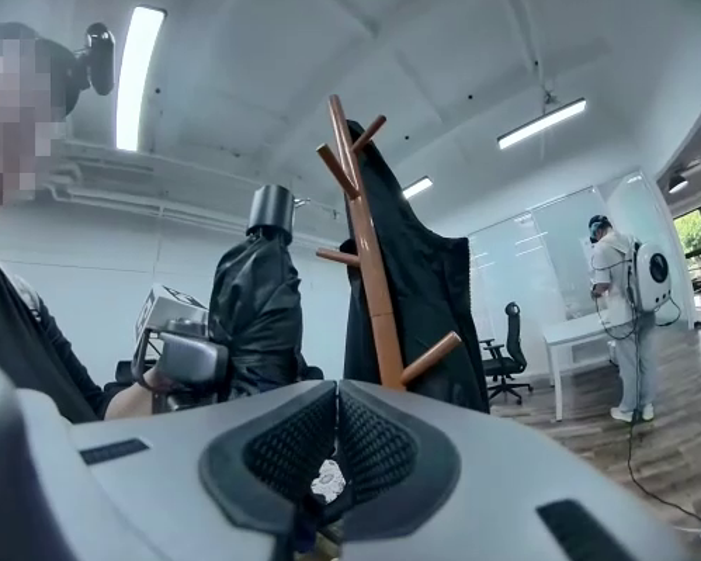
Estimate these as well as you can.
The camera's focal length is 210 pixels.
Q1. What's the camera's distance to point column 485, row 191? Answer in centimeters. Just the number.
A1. 314.3

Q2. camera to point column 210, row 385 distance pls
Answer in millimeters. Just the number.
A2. 107

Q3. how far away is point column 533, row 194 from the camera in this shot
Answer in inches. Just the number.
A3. 104.0

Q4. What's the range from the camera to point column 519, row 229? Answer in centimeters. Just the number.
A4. 283.6

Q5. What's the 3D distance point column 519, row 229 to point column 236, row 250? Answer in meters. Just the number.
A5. 3.936

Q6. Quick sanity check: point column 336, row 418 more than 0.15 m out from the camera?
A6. No

